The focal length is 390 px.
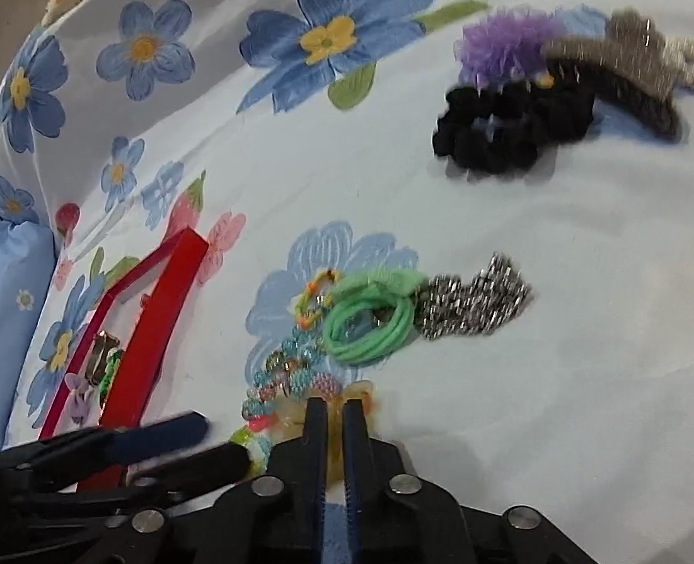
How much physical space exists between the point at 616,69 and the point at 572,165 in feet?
0.206

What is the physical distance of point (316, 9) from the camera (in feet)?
1.414

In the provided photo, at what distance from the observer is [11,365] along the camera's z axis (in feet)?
1.901

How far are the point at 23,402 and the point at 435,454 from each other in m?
0.764

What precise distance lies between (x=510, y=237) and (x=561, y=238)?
0.92 inches

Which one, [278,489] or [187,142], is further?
[187,142]

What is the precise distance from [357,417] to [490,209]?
115 millimetres

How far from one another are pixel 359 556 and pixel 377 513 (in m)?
0.011

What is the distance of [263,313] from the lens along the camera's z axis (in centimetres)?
23.0

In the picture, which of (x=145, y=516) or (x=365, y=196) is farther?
(x=365, y=196)

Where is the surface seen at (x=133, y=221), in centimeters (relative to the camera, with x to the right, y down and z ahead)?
(-33.9, -10.2, 55.1)

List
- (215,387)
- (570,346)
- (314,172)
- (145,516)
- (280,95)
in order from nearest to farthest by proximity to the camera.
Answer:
(145,516) → (570,346) → (215,387) → (314,172) → (280,95)

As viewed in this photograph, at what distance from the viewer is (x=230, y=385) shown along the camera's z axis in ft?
0.695

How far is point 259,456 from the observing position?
0.165 metres

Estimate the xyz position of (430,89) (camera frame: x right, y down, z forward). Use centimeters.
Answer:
(6.3, -14.4, 26.1)

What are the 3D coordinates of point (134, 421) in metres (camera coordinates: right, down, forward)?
(-0.153, 0.099, 0.237)

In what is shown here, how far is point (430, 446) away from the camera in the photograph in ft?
0.416

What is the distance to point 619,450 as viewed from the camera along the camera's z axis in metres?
0.082

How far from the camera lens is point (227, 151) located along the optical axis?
41.8 cm

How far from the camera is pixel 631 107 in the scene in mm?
138

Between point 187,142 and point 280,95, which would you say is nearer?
point 280,95

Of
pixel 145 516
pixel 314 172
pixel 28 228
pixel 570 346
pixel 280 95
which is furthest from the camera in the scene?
pixel 28 228

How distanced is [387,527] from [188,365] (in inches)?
8.55
